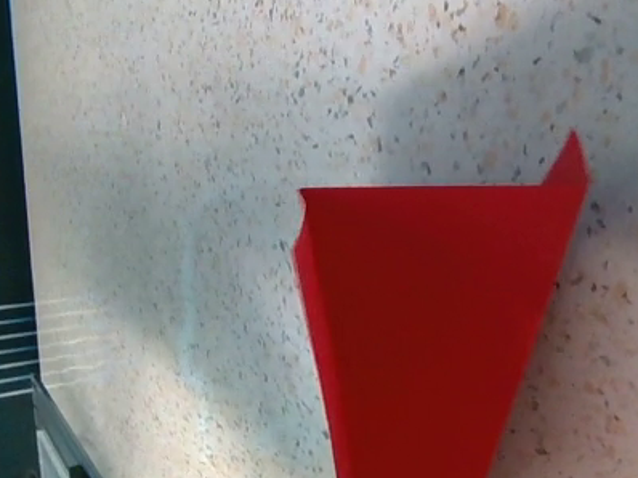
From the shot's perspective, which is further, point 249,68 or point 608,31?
point 249,68

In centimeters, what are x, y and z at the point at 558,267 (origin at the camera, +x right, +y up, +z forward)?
(5.3, -0.6, 13.7)

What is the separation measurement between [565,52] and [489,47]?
0.87 inches

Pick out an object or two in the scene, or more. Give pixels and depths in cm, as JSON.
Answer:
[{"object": "red paper", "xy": [438, 326], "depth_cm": 13.5}]

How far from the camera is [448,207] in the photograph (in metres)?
0.132

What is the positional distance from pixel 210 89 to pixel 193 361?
0.461 feet

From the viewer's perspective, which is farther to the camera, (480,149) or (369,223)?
(480,149)

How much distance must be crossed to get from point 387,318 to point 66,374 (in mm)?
553

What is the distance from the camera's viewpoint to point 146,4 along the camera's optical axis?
1.136 ft

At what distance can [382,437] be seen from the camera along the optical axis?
13.1 centimetres

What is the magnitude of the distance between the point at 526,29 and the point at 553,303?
6.4cm

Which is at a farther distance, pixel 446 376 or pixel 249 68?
pixel 249 68

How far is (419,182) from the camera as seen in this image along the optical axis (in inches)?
7.17

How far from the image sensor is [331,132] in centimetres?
21.6

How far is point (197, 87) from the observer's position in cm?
30.1

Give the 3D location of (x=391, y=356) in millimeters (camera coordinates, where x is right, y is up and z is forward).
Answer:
(15, -25, 130)

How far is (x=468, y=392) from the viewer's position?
141mm

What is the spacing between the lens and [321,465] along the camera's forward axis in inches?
9.26
